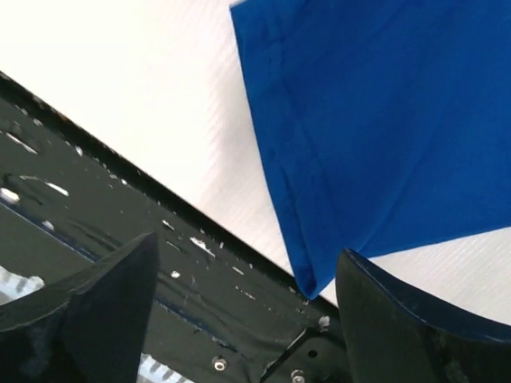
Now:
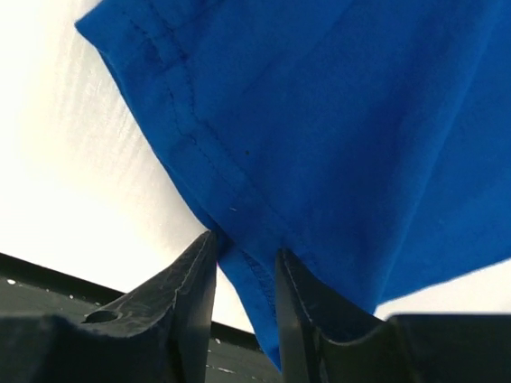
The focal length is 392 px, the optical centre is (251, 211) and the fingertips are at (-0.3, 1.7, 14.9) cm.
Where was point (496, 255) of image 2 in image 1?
[471, 224]
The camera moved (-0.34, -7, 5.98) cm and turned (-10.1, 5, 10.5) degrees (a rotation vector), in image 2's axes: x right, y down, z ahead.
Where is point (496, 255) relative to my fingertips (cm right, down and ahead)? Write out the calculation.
Same point in image 1: (471, 224)
Lens distortion: small
Without the rotation = (471, 224) rotated by (10.1, -5, -10.5) degrees = (424, 119)
Parallax in y = 119 − 255 = -136 px
Pixels from centre = 119 − 211 = -92 px
Depth = (focal length × move down − pixels from centre × move ahead) / parallax = (392 × (-7) − (-92) × 5.98) / (-136) = (-2744 − (-550.16)) / (-136) = -2193.84 / (-136) = 16.1 cm
Right of the camera = (x − centre x) × depth / focal length = (496 − 251) × 16.1 / 392 = 10.1 cm
Down from the camera = (y − centre y) × depth / focal length = (255 − 211) × 16.1 / 392 = 1.8 cm
Offset = (right, down, depth) − fingertips = (10.1, 1.8, 16.1) − (-0.3, 1.7, 14.9) = (10.4, 0.1, 1.2) cm
Between the fingers? no
